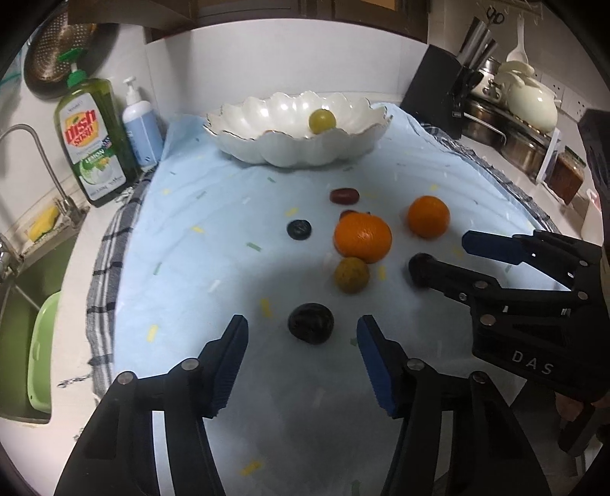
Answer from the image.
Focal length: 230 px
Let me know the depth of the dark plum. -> 143 millimetres.
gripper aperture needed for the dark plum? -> 29 millimetres.
